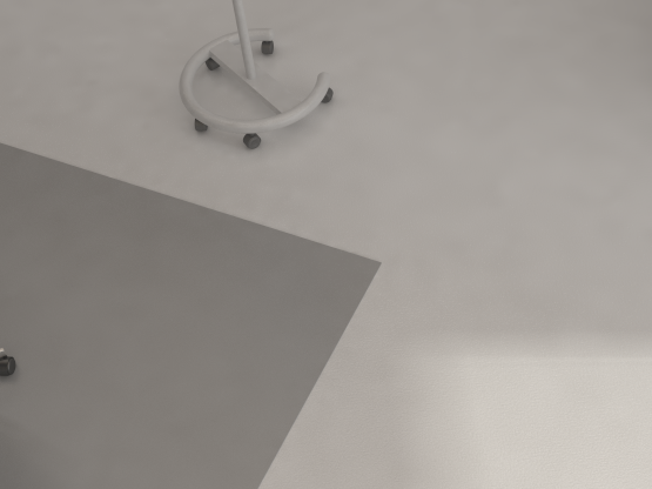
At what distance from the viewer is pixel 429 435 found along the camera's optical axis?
2.91 metres

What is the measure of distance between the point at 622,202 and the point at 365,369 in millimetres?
1048

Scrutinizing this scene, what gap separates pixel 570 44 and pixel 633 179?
0.73m

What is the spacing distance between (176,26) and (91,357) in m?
1.56

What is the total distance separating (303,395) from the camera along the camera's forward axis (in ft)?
9.94

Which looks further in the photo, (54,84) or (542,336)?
(54,84)

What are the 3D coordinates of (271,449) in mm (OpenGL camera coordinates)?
(-146, -565, -2928)

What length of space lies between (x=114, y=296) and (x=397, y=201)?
3.14 feet

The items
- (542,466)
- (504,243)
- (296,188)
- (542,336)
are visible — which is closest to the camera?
(542,466)

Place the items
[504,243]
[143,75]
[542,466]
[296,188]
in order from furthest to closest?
[143,75], [296,188], [504,243], [542,466]

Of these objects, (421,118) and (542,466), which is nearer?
(542,466)

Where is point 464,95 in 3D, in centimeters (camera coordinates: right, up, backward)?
(51, 55, -378)

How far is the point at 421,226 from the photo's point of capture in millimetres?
3399

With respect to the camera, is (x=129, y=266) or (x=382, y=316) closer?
(x=382, y=316)

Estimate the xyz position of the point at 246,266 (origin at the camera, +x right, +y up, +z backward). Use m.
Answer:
(-0.25, -0.07, -3.35)

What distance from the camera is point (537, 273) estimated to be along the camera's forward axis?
3.23m

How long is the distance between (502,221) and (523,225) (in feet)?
0.23

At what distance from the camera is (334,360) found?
3.10 m

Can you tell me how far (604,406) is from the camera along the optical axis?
2918 mm

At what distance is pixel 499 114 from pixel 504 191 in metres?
0.37

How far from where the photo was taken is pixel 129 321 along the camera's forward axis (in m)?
3.25

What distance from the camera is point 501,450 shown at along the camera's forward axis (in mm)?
2862

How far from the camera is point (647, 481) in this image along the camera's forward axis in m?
2.76
